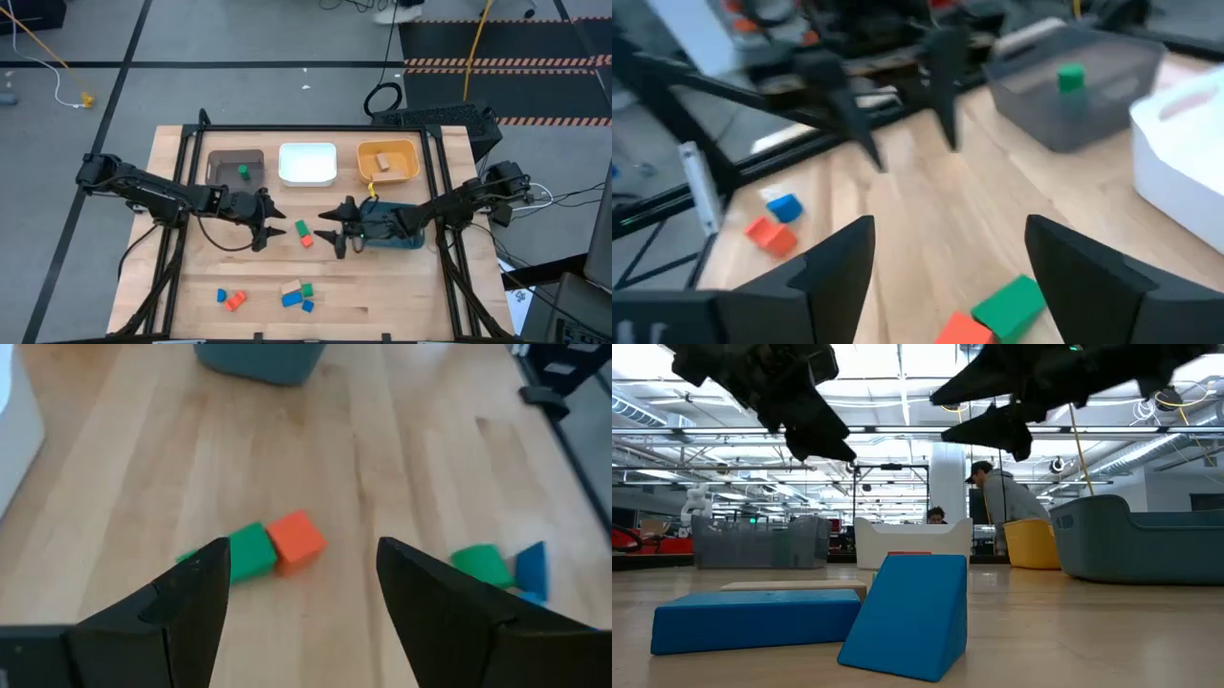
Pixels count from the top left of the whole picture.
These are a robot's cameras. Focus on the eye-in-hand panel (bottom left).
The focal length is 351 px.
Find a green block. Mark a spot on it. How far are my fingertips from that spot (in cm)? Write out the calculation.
Where the fingertips would meet: at (301, 558), depth ≈ 11.0 cm
Green block: at (249, 551), depth ≈ 22.7 cm
Forward = object depth − fingertip depth = 22.7 − 11.0 = 11.7 cm
Right of the fingertips ≈ -2.3 cm
Down from the fingertips ≈ 1.6 cm
Total distance = √(forward² + right² + down²) = √(11.7² + (-2.3)² + 1.6²) = 12.0 cm
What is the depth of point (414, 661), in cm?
8.5
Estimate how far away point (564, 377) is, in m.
0.583
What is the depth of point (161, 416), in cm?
30.4
